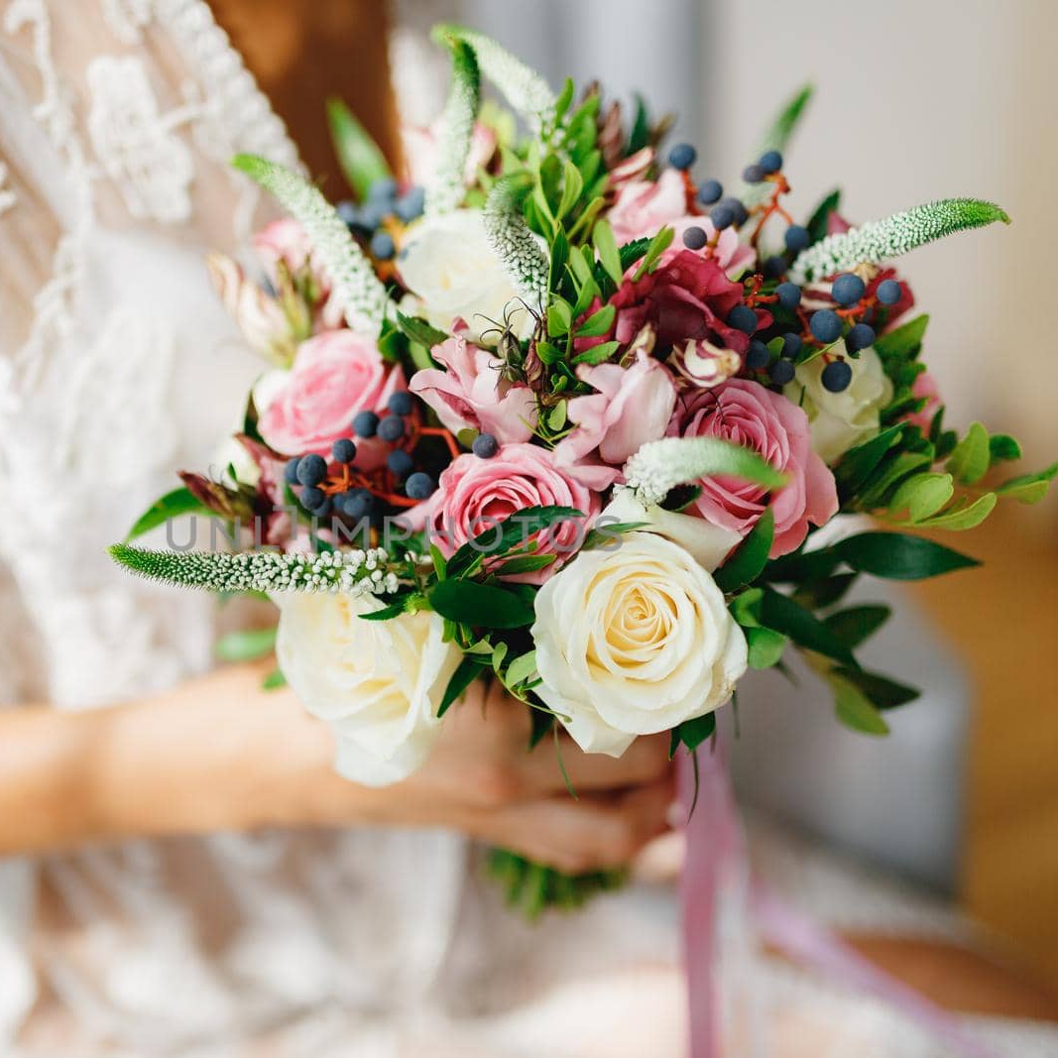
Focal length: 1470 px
If you measured straight from the wedding bouquet near (577,433) to the pink rose near (504,499) with a ruler, what would you get? Use inches.
1.1in
Please report the distance between the lens and the white veronica spike near (454,132). Use inches.
18.9in
In the actual world, the white veronica spike near (454,132) is how far from the white rose near (634,643)? Use inches.
7.2in
What's the camera's distance to the wedding bouquet near (577,433)? Use inches.
16.3in
Find the depth of pixel (475,373). Use inches.
16.5in
Pixel (347,477): more than 8in from the lens or not? (yes/no)
yes
i need the depth for the white rose near (634,643)
Use inches.
16.1in
What distance separates the pink rose near (504,499) from the camera? Use inches.
16.2in
